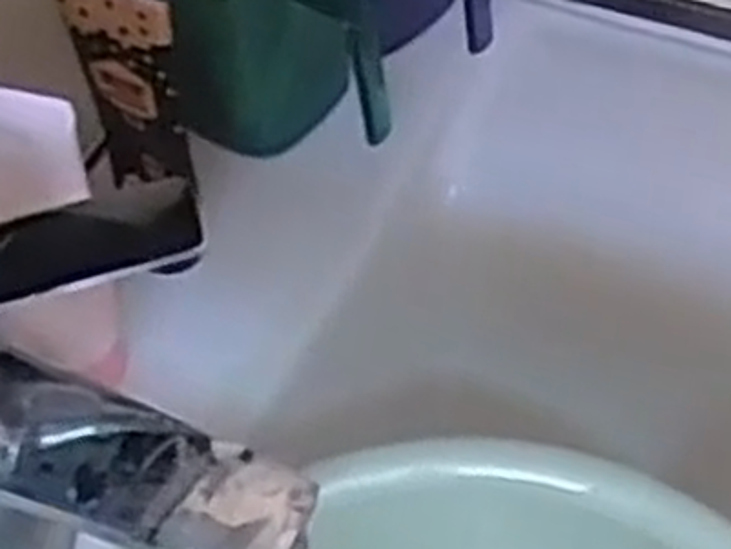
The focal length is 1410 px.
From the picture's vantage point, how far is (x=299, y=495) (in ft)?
1.360

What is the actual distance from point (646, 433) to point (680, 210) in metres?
0.102

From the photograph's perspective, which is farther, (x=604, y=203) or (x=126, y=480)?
(x=604, y=203)

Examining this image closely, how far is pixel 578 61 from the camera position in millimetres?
667

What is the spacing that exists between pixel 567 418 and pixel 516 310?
5.3 centimetres

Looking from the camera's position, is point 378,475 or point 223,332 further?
point 223,332

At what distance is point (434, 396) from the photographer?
619 mm

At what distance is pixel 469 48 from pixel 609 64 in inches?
3.03

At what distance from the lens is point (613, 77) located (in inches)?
26.03

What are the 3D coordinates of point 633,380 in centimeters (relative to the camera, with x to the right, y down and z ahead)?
(12.0, 4.8, 62.3)

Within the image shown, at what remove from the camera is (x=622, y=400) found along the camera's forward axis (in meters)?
0.624

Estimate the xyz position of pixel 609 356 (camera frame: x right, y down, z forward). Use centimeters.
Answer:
(10.9, 3.7, 62.4)

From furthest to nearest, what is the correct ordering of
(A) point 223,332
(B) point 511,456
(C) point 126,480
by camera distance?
(A) point 223,332 → (B) point 511,456 → (C) point 126,480

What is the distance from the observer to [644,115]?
64.9 centimetres

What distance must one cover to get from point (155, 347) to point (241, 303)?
4.1 centimetres

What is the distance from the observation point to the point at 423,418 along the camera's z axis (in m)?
0.617

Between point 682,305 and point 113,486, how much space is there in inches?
12.04

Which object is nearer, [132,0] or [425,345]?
[132,0]

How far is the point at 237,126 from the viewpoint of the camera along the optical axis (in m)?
0.621

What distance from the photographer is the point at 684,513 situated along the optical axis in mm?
457

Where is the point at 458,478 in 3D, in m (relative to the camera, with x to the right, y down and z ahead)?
(0.031, 0.069, 0.476)

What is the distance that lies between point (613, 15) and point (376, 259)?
0.177 m

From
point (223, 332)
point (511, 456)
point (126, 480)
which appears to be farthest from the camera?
point (223, 332)
